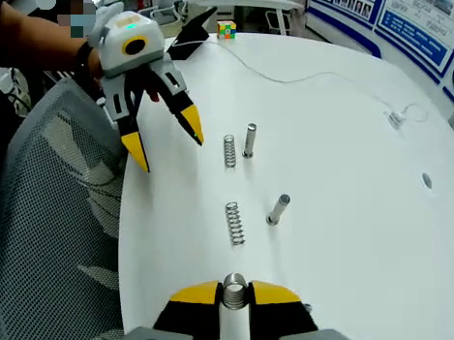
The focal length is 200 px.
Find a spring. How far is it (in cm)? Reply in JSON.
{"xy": [233, 217], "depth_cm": 25.1}
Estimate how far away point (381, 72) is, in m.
0.578
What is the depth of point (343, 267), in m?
0.223
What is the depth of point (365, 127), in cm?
36.6
